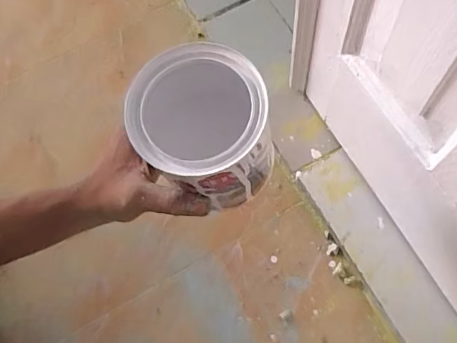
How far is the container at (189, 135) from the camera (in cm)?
38.1
